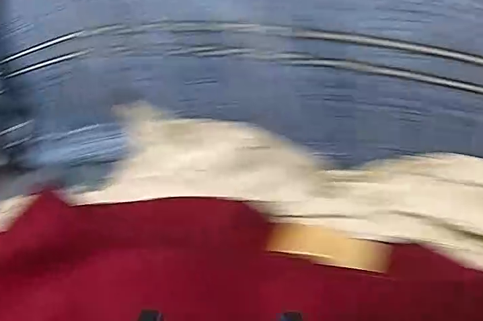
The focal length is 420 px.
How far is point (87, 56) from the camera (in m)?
0.29
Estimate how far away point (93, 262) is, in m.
0.23
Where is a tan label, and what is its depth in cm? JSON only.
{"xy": [331, 248], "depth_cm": 20.6}
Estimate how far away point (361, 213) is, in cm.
22.0
